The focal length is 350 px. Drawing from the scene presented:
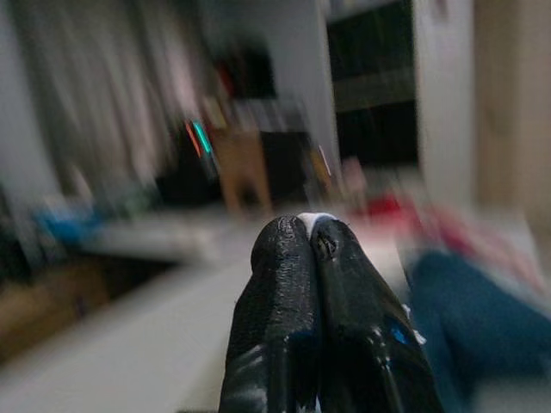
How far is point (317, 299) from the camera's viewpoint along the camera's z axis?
0.07m

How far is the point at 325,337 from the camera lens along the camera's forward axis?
0.06m

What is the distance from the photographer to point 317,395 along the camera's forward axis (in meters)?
0.06

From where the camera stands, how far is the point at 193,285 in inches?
31.83

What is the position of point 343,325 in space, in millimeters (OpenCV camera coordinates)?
(11, 20, 59)

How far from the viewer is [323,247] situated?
0.255 ft

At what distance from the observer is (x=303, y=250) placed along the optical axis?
7.6cm

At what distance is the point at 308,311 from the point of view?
0.202 feet

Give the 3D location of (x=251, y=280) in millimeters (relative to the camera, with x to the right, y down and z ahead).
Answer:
(-5, 14, 69)

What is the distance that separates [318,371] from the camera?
0.204ft

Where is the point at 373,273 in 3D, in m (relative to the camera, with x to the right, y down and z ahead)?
(0.019, 0.013, 0.069)

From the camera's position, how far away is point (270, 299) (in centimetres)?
6.2
